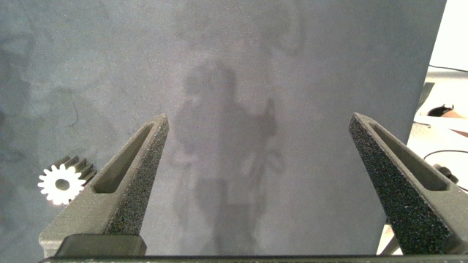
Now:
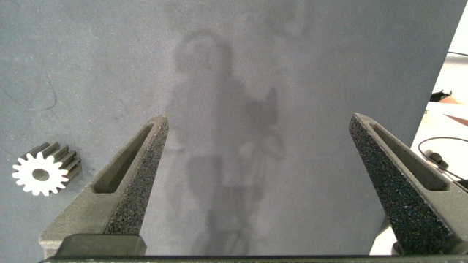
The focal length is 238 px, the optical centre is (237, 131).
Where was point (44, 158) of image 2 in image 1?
[66, 169]
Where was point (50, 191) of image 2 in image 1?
[69, 200]
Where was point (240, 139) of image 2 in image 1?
[240, 151]
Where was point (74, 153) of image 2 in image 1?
[91, 165]
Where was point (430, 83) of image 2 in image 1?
[415, 96]
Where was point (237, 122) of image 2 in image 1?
[237, 135]
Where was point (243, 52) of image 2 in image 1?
[241, 72]
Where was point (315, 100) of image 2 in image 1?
[308, 113]
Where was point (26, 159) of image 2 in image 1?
[51, 170]
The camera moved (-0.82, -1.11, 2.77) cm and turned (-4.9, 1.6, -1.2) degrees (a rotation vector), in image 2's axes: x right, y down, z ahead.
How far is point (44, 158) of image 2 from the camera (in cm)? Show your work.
Same point in image 1: (66, 169)
Lens distortion: small
With the camera's turn undone = (66, 169) rotated by (4.9, -1.6, 1.2) degrees = (57, 145)
Parallax in x = 57 - 44 = 13 px
Pixels from centre = 57 - 237 = -180 px
Depth = (focal length · move right - pixels from centre · move ahead) / parallax = (238 · (-0.82) - (-180) · 2.77) / 13 = (-195.16 - (-498.6)) / 13 = 303.44 / 13 = 23.3 cm
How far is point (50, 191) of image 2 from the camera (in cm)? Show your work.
Same point in image 1: (69, 200)
Lens distortion: small
With the camera's turn undone = (69, 200) rotated by (4.9, -1.6, 1.2) degrees = (61, 176)
Parallax in y = 176 - 191 = -15 px
Pixels from centre = 176 - 131 = 45 px
Depth = (focal length · move down - pixels from centre · move ahead) / parallax = (238 · (-1.11) - 45 · 2.77) / (-15) = (-264.18 - 124.65) / (-15) = -388.83 / (-15) = 25.9 cm
